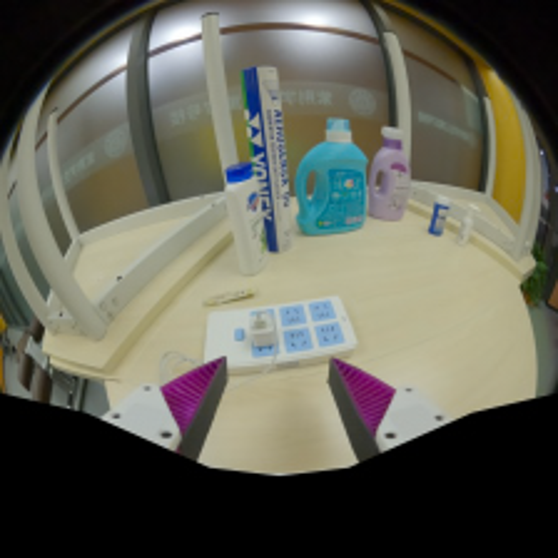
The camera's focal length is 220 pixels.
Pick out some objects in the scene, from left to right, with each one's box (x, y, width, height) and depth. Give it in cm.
white power strip: [204, 296, 152, 75], 28.6 cm
beige utility knife: [204, 289, 53, 17], 37.8 cm
small white bottle: [227, 162, 42, 115], 34.2 cm
white bottle blue cap: [227, 162, 27, 22], 30.9 cm
white charger plug: [249, 311, 28, 35], 25.4 cm
blue detergent bottle: [294, 117, 75, 117], 46.9 cm
white bottle blue cap: [326, 117, 25, 25], 37.7 cm
purple detergent bottle: [369, 127, 42, 95], 48.4 cm
small blue bottle: [428, 194, 23, 43], 43.4 cm

